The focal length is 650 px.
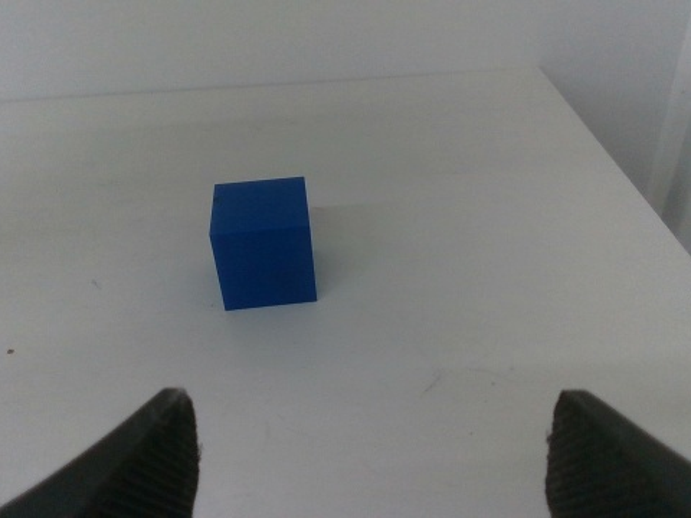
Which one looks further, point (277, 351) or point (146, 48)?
point (146, 48)

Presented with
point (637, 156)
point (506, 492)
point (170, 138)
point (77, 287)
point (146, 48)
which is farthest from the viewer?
point (637, 156)

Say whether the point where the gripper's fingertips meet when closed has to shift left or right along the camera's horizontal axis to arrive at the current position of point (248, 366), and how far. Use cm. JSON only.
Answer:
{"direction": "left", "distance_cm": 5.2}

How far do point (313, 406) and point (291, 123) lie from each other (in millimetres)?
315

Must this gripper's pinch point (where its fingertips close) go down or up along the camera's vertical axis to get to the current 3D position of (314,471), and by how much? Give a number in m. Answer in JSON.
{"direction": "down", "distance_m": 0.055}

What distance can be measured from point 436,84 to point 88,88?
329mm

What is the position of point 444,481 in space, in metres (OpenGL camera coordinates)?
(0.040, -0.090, -0.263)

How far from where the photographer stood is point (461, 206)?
0.430 metres

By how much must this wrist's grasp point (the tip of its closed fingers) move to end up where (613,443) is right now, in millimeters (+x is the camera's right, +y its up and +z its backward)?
(34, 6, 24)

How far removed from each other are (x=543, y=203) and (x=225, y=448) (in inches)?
10.28

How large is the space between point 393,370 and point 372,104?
0.323m

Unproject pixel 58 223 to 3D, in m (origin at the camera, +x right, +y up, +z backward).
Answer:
(-0.192, 0.024, -0.431)

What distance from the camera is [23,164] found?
1.657 feet

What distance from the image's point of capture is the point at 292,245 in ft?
1.089

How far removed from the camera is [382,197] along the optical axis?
44.3 cm

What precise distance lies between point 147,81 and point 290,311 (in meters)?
0.366

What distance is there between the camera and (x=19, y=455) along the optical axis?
281mm

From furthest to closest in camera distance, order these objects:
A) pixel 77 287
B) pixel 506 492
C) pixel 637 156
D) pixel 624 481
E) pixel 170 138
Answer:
1. pixel 637 156
2. pixel 170 138
3. pixel 77 287
4. pixel 506 492
5. pixel 624 481

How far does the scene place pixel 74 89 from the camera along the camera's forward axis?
0.617 meters

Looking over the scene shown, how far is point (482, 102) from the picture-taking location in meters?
0.563

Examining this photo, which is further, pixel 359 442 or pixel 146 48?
pixel 146 48

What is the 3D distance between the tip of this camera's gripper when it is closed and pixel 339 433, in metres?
0.171

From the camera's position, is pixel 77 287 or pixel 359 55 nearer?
pixel 77 287

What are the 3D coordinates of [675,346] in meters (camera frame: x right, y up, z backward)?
(0.159, -0.042, -0.319)

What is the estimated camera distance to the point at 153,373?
318 mm

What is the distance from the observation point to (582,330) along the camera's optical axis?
0.331 m

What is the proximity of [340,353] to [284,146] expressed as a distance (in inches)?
9.41
